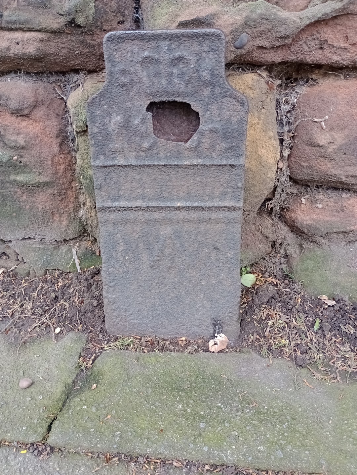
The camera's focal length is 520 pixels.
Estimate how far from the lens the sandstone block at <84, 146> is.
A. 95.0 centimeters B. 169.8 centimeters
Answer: A
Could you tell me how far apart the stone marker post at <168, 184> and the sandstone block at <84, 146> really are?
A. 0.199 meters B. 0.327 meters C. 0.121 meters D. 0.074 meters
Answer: A
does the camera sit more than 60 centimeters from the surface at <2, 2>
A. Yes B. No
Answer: A
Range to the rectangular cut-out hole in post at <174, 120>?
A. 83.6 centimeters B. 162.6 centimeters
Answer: A
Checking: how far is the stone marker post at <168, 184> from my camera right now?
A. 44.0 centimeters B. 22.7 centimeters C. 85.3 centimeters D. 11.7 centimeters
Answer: C
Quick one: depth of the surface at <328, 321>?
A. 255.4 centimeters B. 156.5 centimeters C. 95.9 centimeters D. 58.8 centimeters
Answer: C
